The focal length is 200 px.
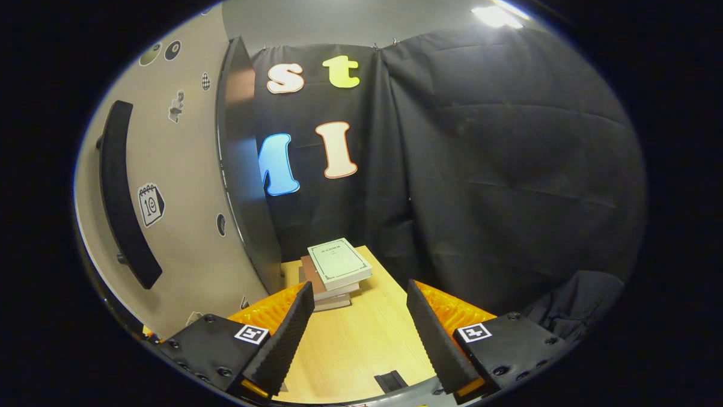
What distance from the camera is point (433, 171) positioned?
72.5 cm

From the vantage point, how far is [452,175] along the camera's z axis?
2.241 feet

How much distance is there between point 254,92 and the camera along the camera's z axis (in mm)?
608

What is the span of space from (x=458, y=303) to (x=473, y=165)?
26.49 inches

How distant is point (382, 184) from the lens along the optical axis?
0.87 meters

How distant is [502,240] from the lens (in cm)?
57.4

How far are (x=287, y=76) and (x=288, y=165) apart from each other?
1.672ft

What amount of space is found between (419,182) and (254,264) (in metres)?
0.67

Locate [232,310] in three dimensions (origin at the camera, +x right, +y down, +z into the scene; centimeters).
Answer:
(-19.9, 18.7, 20.0)

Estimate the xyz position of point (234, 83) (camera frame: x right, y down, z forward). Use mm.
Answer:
(-293, -318, 283)

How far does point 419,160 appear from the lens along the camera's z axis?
74.7cm

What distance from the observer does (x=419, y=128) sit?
72.2 cm

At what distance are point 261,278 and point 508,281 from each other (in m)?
0.88

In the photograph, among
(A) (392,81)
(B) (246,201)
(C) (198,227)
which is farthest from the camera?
(A) (392,81)

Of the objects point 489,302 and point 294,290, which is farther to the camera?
point 489,302

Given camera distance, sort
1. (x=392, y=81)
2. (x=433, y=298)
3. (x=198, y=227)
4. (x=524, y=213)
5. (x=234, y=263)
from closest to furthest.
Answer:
(x=433, y=298), (x=198, y=227), (x=234, y=263), (x=524, y=213), (x=392, y=81)

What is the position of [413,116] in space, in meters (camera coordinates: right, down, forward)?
(0.225, -0.424, 0.725)

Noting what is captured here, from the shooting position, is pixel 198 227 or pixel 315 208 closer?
pixel 198 227

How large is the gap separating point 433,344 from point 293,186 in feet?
2.56

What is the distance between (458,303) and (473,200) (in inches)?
25.94

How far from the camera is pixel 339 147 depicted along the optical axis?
0.81m

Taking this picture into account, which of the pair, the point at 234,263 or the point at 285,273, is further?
the point at 285,273

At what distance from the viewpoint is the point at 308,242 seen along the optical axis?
2.736 ft
